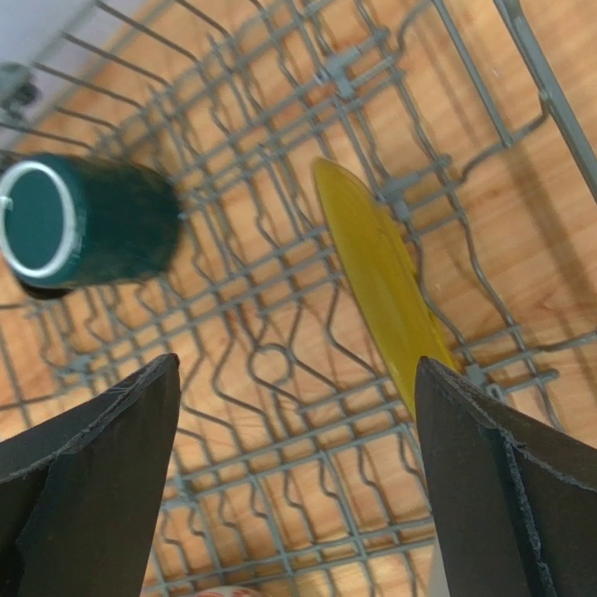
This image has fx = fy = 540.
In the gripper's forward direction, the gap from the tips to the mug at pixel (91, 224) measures 16 centimetres.
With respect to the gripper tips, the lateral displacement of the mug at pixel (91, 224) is 12 centimetres left.
